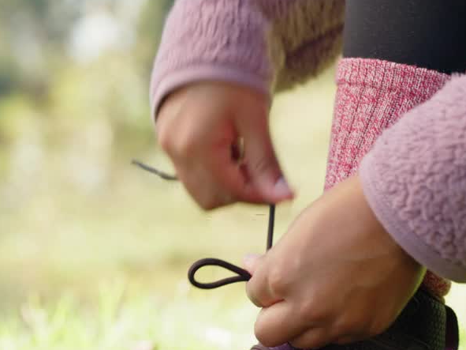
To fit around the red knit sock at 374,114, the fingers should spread 3 inches.
